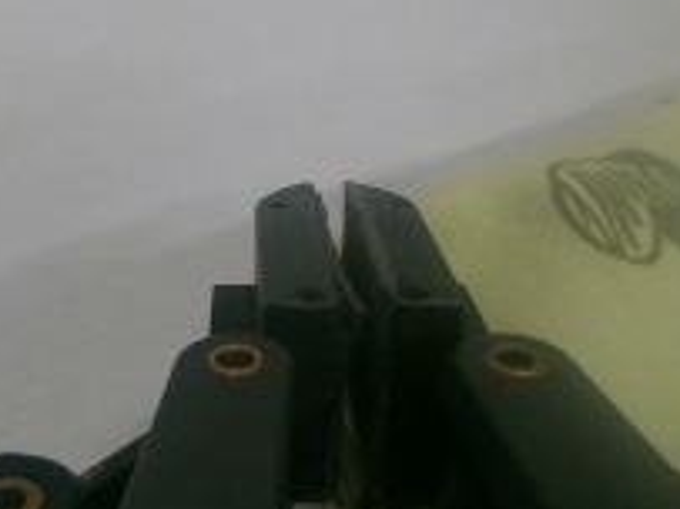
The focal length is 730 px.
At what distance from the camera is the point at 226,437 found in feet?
0.206

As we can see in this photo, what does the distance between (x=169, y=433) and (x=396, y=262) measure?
0.125 ft

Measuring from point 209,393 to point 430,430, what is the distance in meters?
0.028

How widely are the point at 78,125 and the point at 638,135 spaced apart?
0.142 m

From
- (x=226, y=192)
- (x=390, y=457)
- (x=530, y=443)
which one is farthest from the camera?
(x=226, y=192)

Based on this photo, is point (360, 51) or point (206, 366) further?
point (360, 51)

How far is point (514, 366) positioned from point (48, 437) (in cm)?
7.2

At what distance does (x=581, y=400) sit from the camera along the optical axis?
7.2cm

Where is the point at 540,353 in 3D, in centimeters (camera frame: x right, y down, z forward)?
(2.1, 1.0, 7.9)

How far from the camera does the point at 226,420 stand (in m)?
0.065

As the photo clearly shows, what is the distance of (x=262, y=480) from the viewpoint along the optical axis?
58 mm

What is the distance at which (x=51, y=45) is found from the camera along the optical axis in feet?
0.498

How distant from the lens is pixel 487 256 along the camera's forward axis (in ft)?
0.535

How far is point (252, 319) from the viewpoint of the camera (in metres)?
0.088

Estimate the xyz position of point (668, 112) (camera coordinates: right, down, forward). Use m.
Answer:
(0.090, -0.040, 0.212)

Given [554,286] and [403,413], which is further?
[554,286]

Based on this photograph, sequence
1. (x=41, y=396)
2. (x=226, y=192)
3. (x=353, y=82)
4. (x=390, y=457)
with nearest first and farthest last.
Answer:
(x=390, y=457)
(x=41, y=396)
(x=226, y=192)
(x=353, y=82)

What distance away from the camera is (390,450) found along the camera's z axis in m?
0.085

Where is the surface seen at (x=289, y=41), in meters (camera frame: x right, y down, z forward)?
(-0.013, -0.053, 0.179)

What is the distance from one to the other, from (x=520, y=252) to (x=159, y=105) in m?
0.085

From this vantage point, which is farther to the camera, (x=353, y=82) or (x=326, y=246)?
(x=353, y=82)

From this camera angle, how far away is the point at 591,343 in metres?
0.161
